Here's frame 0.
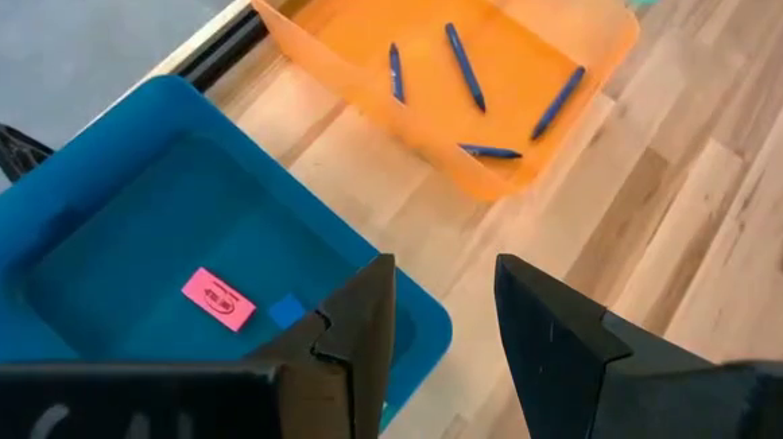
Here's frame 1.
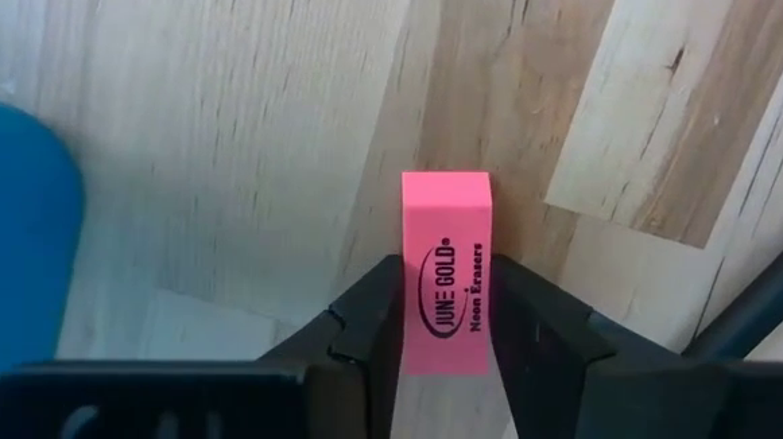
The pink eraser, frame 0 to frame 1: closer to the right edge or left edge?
Right edge

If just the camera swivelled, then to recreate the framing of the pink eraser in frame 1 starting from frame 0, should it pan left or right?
Left

